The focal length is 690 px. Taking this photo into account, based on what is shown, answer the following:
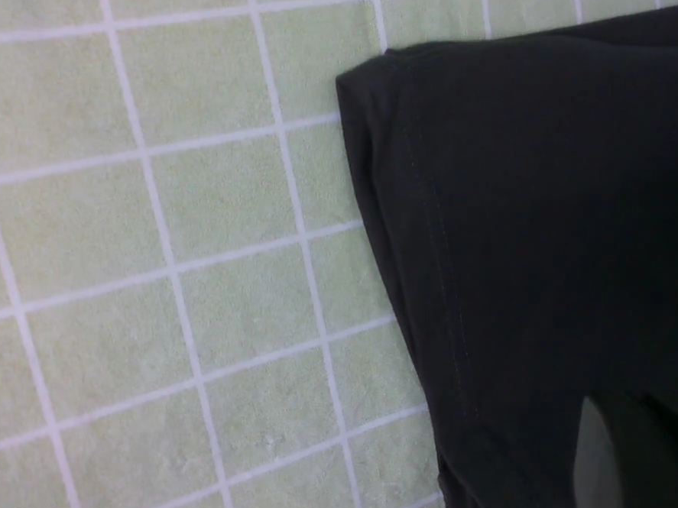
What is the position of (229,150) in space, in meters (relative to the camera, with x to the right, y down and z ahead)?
(-0.038, -0.036, 0.242)

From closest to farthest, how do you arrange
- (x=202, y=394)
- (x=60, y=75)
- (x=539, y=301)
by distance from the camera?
(x=60, y=75) → (x=202, y=394) → (x=539, y=301)

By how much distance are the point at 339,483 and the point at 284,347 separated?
6.0cm

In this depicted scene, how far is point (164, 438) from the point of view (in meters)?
0.241

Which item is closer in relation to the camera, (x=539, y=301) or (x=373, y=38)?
(x=373, y=38)

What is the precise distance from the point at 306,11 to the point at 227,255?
91 millimetres

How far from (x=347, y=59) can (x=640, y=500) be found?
0.666 ft

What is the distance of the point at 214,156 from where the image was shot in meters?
0.240

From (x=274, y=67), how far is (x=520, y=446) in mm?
182

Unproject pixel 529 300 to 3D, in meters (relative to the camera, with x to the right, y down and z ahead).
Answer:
(0.080, 0.020, 0.288)

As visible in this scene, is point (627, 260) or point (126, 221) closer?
point (126, 221)

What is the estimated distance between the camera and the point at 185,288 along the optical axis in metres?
0.240

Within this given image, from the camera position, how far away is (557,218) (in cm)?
29.0

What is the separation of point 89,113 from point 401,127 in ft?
0.350

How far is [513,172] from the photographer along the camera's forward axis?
0.279 metres

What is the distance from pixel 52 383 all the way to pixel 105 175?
0.226 ft

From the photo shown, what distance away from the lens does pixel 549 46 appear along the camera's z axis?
278mm

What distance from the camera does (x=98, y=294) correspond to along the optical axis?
229 mm

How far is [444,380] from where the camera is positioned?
10.85 inches

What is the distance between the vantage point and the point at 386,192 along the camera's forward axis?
259 millimetres

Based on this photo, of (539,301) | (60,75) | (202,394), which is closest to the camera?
(60,75)

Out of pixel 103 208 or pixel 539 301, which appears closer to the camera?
pixel 103 208

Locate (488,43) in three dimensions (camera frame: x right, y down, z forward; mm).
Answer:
(59, -82, 270)
